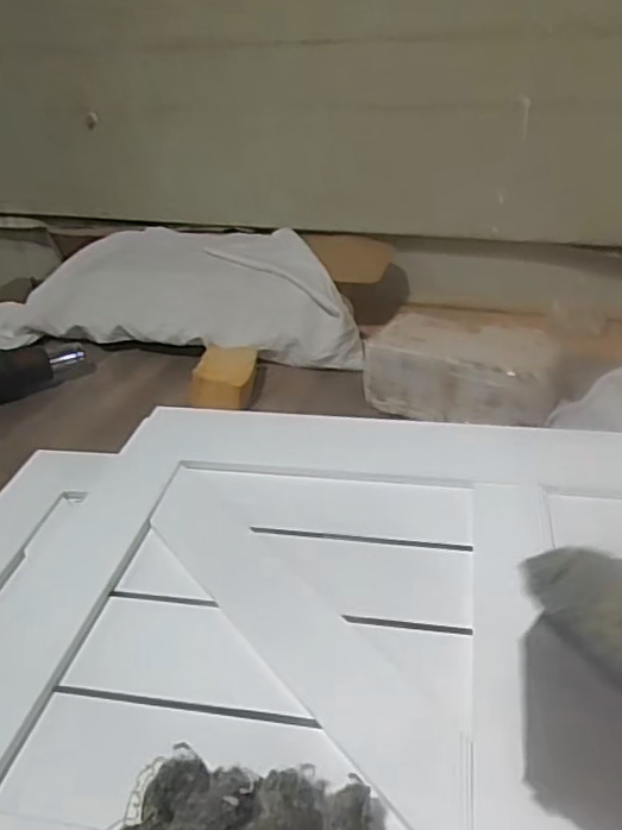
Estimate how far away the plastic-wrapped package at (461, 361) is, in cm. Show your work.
Opposite edges: (363, 361), (557, 381)
Actual size: about 25.1 cm
Size in the image = sqrt((557 - 363)^2 + (381 - 361)^2) = 195 px
Focal length: about 710 px
Distance from the camera = focal length * actual size / size in the image = 710 * 25.1 / 195 = 91.4 cm
